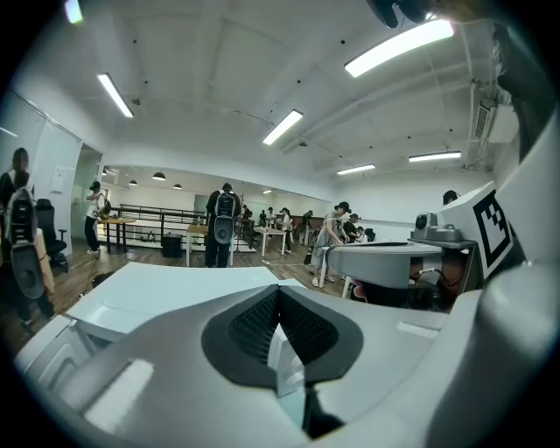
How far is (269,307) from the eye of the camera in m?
0.09

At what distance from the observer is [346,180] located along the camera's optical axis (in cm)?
514.9

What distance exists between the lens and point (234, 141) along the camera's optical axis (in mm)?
3467

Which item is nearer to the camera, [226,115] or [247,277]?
[247,277]

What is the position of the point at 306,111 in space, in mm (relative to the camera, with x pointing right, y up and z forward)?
(608, 2458, 2417)

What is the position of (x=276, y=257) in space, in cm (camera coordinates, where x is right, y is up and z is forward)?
(-10.1, -106.6, 374.6)

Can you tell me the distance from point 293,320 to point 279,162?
15.536ft

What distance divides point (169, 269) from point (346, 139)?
4.20 meters

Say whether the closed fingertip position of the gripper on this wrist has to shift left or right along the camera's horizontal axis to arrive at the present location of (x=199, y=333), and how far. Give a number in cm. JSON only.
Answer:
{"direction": "left", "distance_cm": 4.1}

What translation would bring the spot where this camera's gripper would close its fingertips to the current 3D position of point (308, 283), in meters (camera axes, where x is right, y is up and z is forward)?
(0.545, -1.151, 2.239)

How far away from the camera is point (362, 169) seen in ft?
10.93

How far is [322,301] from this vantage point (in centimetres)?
7.5

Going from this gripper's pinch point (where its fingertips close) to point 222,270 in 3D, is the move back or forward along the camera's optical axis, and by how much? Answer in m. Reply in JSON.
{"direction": "forward", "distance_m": 0.256}

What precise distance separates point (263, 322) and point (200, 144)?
14.055 feet

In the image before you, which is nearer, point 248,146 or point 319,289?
point 319,289

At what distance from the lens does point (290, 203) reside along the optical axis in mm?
5389

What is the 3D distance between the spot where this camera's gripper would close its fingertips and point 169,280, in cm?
31.0

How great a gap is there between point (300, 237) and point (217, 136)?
4.52 meters

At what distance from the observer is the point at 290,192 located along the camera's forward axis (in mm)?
4743

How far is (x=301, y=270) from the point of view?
9.759 ft

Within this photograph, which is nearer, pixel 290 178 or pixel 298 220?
pixel 290 178

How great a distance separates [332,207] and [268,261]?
3.97 meters

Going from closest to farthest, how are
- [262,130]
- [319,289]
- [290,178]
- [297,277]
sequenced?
1. [319,289]
2. [297,277]
3. [262,130]
4. [290,178]

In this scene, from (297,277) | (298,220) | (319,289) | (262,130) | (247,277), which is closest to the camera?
(247,277)

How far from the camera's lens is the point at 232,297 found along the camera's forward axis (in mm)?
80

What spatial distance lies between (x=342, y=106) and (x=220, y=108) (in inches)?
109.72

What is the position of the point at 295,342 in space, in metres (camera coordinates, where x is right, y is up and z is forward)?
(0.012, -0.091, 0.078)
